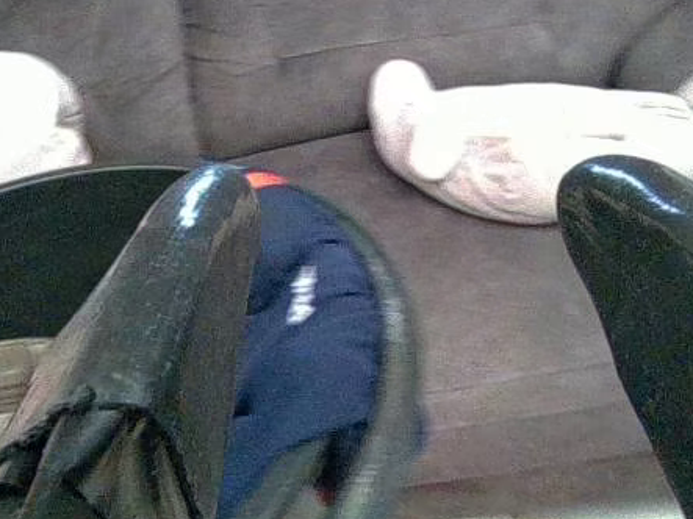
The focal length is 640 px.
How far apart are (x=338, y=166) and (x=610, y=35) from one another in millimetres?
480

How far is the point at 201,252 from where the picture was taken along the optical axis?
2.77 inches

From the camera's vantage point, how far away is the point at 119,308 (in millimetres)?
64

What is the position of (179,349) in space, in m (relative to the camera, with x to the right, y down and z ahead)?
(-0.016, 0.009, 0.061)

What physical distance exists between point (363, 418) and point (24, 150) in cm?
76.9

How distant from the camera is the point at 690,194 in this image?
0.265ft

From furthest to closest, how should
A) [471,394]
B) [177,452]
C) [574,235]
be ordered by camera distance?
1. [471,394]
2. [574,235]
3. [177,452]

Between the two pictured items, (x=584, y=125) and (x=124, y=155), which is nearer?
(x=584, y=125)

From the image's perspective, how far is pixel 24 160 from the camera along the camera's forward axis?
79.8 centimetres

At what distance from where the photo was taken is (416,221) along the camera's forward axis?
764 millimetres

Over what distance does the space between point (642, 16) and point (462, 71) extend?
29.2cm

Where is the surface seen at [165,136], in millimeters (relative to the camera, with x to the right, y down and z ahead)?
(-292, -199, 992)

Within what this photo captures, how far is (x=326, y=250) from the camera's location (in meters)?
0.262

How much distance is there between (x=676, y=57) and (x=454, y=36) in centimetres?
31.2

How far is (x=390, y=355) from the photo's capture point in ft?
0.642

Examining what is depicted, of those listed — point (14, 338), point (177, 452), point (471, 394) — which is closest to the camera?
point (177, 452)

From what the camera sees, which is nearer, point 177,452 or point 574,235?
point 177,452

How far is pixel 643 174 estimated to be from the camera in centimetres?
8.8

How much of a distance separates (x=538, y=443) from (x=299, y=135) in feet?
1.840

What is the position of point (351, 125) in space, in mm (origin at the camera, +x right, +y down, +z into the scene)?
(7, -213, 984)

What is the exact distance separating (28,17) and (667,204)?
108.0 cm

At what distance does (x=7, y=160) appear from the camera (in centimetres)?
79.2

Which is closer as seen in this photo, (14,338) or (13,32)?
(14,338)
